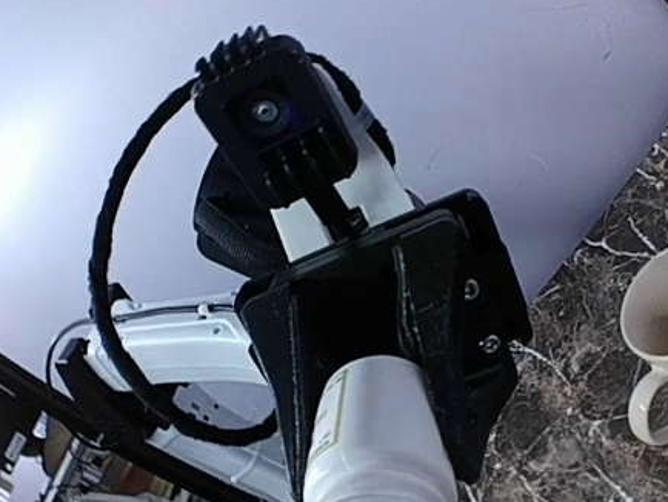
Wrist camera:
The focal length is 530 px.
**Could you tell me how far apart the point at 491,187 and the point at 574,151 really are? Round it. Tell me briefly.**
Best guess: 13 cm.

**From the point at 222,174, how far is the point at 28,143? Round it. Answer in a sentence.**
I get 48 cm.

**Which is closest to the camera between the point at 491,187 and the point at 280,404? Answer in a sentence.**
The nearer one is the point at 280,404.

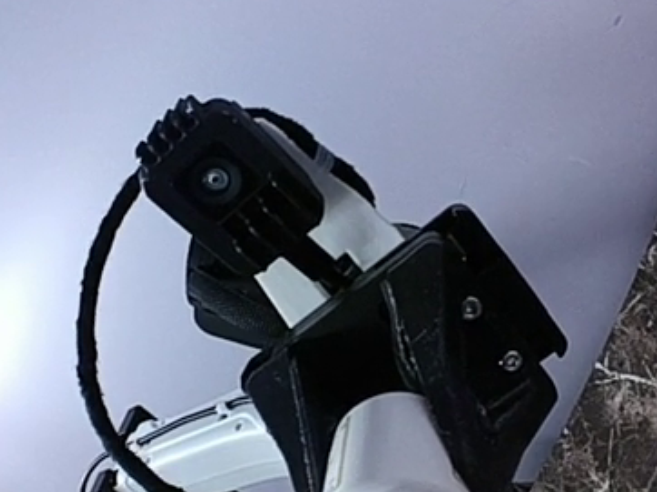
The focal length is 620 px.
**Could you tell me how far apart the point at 62,302 and the point at 431,184 really are? Round it. Tell me briefly.**
Best guess: 44 cm.

**From the point at 4,22, how far is the point at 470,423? Round it. Answer in a sentence.**
I get 70 cm.

**Which is closest to the camera between the point at 470,423 and the point at 431,184? Answer in a sentence.**
The nearer one is the point at 470,423.

